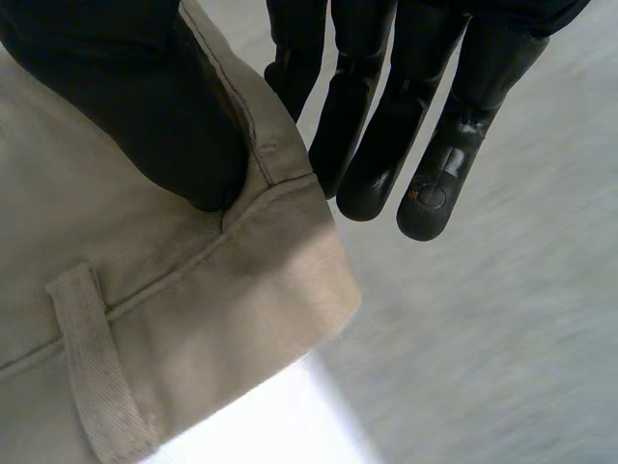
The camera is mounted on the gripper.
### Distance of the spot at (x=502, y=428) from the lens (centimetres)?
About 53.8 centimetres.

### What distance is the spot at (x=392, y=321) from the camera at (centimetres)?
About 57.1 centimetres.

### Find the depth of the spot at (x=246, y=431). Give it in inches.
About 16.4 inches.

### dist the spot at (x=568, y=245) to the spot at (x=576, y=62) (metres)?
About 0.232 metres.

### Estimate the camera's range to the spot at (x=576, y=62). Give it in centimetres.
About 47.6 centimetres.

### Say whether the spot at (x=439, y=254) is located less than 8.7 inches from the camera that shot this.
Nope.

